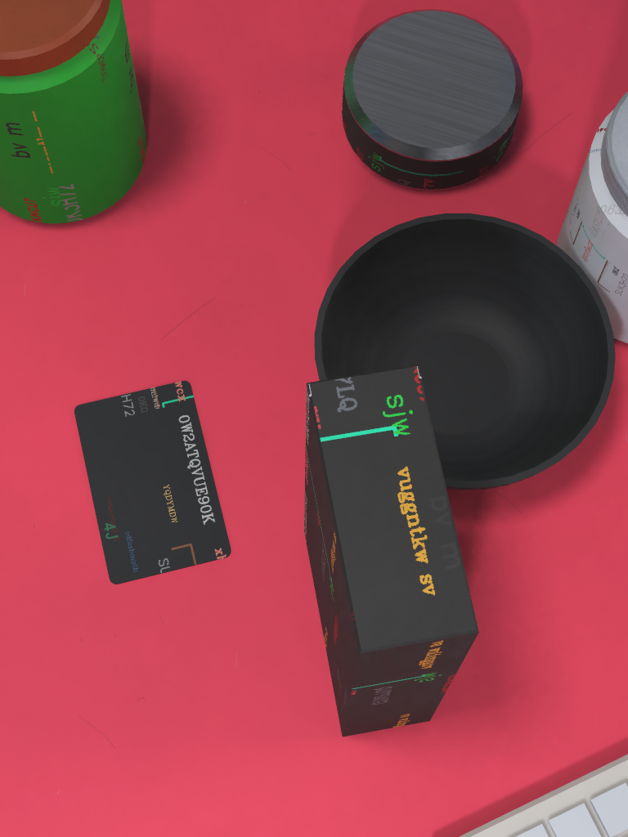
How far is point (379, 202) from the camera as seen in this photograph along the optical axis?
672 millimetres

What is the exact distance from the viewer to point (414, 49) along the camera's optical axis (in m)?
0.66

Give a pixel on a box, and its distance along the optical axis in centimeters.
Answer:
(383,550), 43.3 centimeters

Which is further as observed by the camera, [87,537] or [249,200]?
[249,200]

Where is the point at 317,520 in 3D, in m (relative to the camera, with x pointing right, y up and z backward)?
(0.001, -0.037, -0.510)

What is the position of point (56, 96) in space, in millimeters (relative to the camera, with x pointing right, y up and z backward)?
(-105, 132, -568)

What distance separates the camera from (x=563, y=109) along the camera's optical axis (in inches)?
27.27

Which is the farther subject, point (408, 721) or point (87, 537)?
point (87, 537)

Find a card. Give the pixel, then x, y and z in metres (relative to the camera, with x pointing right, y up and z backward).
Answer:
(151,482), at (-0.072, -0.028, -0.618)

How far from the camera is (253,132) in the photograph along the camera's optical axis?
26.99 inches

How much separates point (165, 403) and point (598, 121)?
25.8 cm

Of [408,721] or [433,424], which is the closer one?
[408,721]

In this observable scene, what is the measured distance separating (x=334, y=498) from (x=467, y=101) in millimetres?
282

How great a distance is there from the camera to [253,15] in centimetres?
71.1

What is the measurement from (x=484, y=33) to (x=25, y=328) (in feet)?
0.85

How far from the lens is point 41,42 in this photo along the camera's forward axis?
1.790ft

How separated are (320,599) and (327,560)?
3.38 inches

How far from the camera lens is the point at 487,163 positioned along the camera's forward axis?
664mm

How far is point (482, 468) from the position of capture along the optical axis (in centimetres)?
60.7
